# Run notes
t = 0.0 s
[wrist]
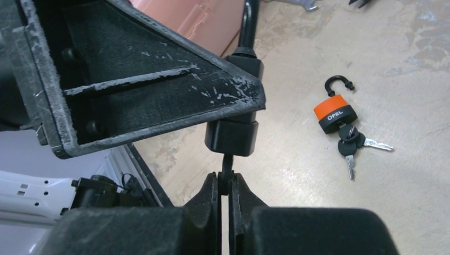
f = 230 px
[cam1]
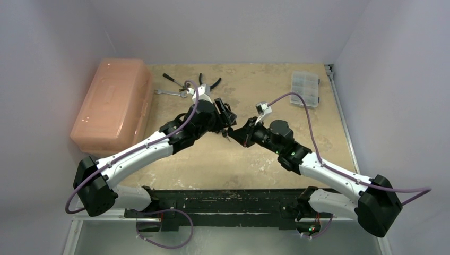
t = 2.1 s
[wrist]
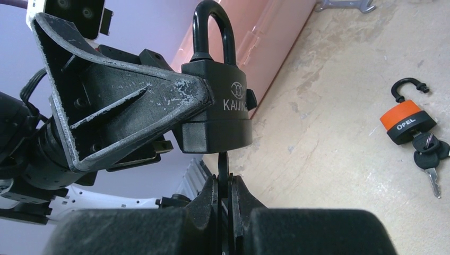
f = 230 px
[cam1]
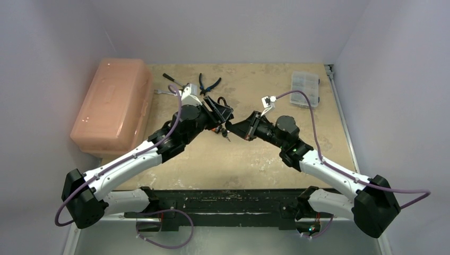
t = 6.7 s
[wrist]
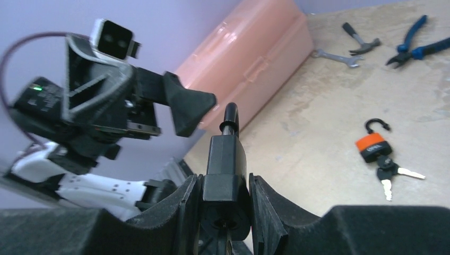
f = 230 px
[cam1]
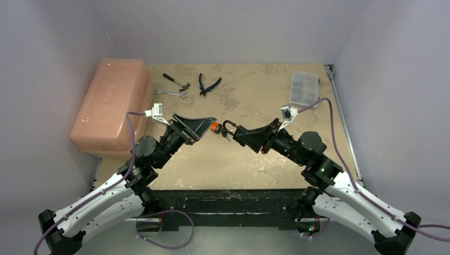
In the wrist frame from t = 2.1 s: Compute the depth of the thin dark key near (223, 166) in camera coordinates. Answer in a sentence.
Relative to the camera, the thin dark key near (223, 166) sits at a depth of 13.5 cm.

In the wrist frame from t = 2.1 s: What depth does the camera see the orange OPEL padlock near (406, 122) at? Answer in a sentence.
From where the picture was taken, the orange OPEL padlock near (406, 122) is about 27.2 cm away.

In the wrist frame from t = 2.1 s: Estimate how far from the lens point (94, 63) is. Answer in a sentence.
The estimated depth of point (94, 63) from the camera is 13.6 cm.

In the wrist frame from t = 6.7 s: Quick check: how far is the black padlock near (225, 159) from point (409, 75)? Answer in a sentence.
The black padlock near (225, 159) and point (409, 75) sit about 49.1 cm from each other.

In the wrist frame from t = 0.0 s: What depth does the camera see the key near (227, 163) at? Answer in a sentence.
As far as I can tell, the key near (227, 163) is 12.9 cm from the camera.

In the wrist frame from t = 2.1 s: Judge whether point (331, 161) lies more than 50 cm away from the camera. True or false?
False

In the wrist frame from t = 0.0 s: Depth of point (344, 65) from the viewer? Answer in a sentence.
Point (344, 65) has a depth from the camera of 35.3 cm.

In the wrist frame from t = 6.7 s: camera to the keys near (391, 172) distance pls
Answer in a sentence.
Relative to the camera, the keys near (391, 172) sit at a depth of 35.7 cm.

